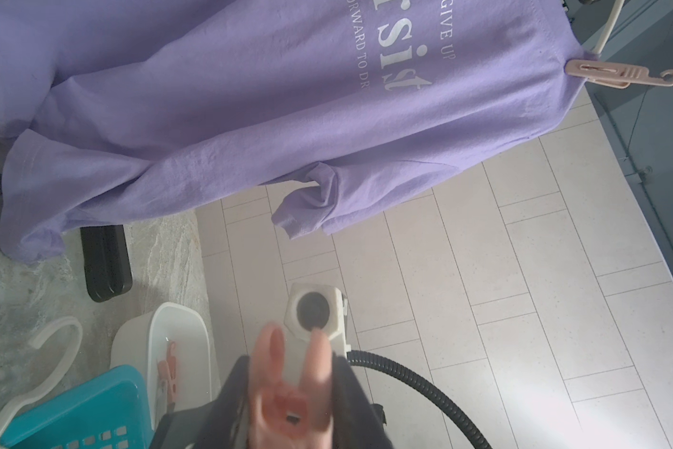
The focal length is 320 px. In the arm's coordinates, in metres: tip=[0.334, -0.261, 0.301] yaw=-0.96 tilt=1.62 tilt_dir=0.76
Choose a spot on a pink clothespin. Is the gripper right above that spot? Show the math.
Pink clothespin: pixel (288, 398)
Going straight down, the gripper lands at: (292, 364)
Error right in the picture ≈ -0.005 m
Error up in the picture ≈ -0.015 m
Picture right, in the arm's axes = (cos(yaw), sin(yaw)) = (cos(-0.96), sin(-0.96)) = (0.574, -0.819)
Picture up, in the arm's axes = (-sin(yaw), cos(yaw)) = (0.819, 0.574)
Move = error right · picture right + error up · picture up = -0.005 · (0.574, -0.819) + (-0.015) · (0.819, 0.574) = (-0.015, -0.005) m
New position = tip + move = (0.334, -0.261) + (-0.015, -0.005) = (0.319, -0.266) m
Length of the move = √((-0.015)² + (-0.005)²) = 0.016 m
Lined up (within 0.02 m)? 0.016 < 0.02, so yes
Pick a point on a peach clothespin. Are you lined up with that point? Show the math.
Peach clothespin: pixel (619, 75)
Going straight down, the gripper lands at: (292, 364)
Error right in the picture ≈ 0.029 m
Error up in the picture ≈ 0.253 m
Picture right, in the arm's axes = (cos(yaw), sin(yaw)) = (cos(-0.96), sin(-0.96)) = (0.574, -0.819)
Picture up, in the arm's axes = (-sin(yaw), cos(yaw)) = (0.819, 0.574)
Move = error right · picture right + error up · picture up = 0.029 · (0.574, -0.819) + 0.253 · (0.819, 0.574) = (0.224, 0.121) m
New position = tip + move = (0.334, -0.261) + (0.224, 0.121) = (0.558, -0.140) m
Length of the move = √(0.224² + 0.121²) = 0.255 m
Lined up (within 0.02 m)? 0.255 ≥ 0.02, so no
